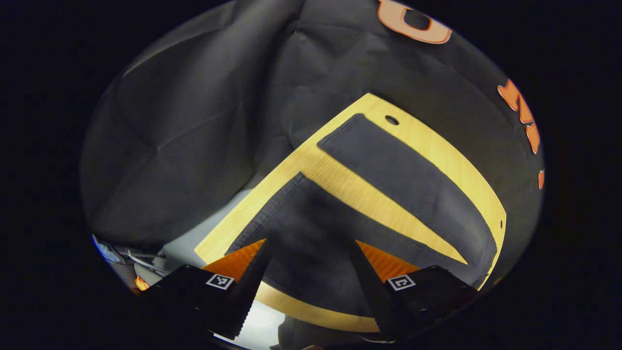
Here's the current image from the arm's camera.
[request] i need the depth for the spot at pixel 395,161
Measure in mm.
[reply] Roughly 321 mm from the viewpoint.
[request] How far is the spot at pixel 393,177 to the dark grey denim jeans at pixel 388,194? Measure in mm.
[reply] Somewhere around 49 mm.
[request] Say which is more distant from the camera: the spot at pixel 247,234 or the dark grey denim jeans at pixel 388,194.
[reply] The dark grey denim jeans at pixel 388,194 is farther.
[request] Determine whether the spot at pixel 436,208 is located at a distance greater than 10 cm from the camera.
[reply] Yes
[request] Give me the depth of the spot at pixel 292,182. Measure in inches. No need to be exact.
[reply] About 10 in from the camera.
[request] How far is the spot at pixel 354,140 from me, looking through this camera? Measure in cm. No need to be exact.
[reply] About 34 cm.
